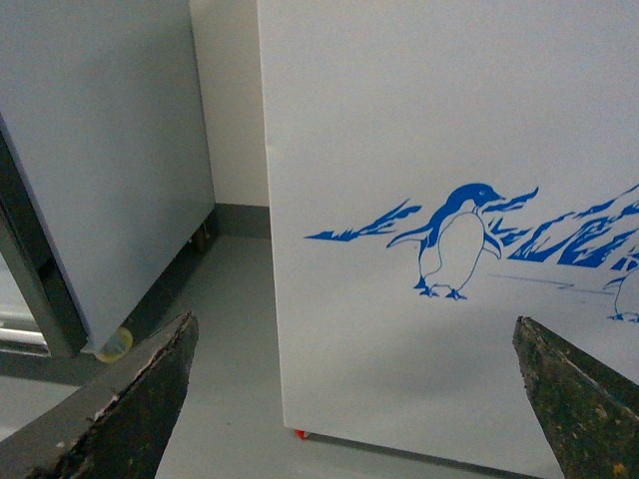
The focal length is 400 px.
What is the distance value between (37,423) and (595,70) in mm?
364

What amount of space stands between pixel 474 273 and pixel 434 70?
0.642 feet

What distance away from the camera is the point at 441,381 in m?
0.478

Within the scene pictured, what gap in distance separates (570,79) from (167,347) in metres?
0.333

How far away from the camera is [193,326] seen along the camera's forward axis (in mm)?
99

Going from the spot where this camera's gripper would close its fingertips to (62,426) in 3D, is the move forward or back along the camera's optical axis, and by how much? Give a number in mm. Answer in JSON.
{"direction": "back", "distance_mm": 40}

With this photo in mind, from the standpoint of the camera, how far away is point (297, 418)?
591 mm

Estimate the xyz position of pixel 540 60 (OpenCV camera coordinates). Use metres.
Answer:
(0.161, -0.135, 0.287)

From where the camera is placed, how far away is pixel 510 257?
376mm

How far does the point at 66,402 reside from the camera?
0.065 metres

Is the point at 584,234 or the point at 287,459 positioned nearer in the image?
the point at 584,234

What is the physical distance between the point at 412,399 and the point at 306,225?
0.900ft

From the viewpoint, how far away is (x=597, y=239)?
13.77 inches

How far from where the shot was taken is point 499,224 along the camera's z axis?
35.9 cm

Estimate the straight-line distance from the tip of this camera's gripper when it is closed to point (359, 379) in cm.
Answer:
43.2

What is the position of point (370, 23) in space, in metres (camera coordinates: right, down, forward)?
(0.039, -0.166, 0.296)

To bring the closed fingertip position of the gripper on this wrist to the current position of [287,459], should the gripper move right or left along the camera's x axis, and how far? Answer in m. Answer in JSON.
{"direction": "left", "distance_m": 0.056}

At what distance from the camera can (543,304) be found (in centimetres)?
39.6

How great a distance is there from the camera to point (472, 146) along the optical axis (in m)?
0.328

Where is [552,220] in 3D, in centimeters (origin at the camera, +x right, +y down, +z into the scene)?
(20.5, -2.2, 34.8)

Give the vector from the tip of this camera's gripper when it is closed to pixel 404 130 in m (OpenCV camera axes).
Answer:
(0.062, -0.117, 0.230)

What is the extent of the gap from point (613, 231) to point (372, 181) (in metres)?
0.213

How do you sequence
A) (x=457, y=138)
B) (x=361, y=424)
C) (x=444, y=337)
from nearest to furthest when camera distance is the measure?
1. (x=457, y=138)
2. (x=444, y=337)
3. (x=361, y=424)

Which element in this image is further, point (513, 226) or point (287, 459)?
point (287, 459)

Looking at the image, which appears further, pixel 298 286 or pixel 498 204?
pixel 298 286

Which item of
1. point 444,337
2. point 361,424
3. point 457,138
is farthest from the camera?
point 361,424

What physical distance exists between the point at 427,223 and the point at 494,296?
0.360ft
